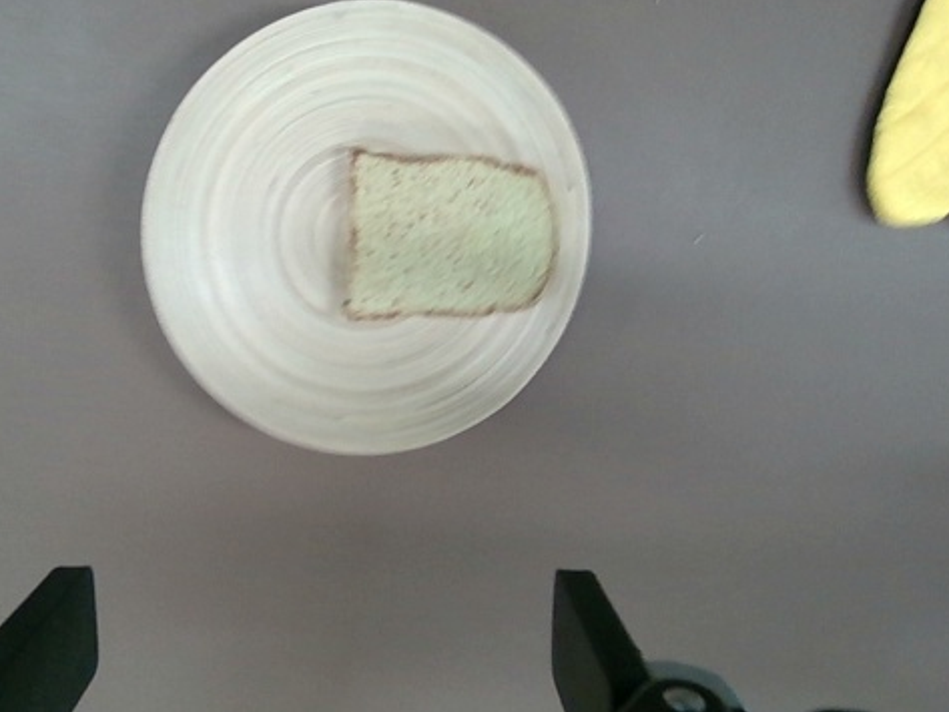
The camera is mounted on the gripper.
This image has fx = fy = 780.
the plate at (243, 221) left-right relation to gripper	left
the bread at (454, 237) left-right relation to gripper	right
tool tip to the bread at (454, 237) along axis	38 centimetres
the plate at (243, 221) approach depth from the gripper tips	37 centimetres
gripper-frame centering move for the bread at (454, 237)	right 7 centimetres, up 9 centimetres
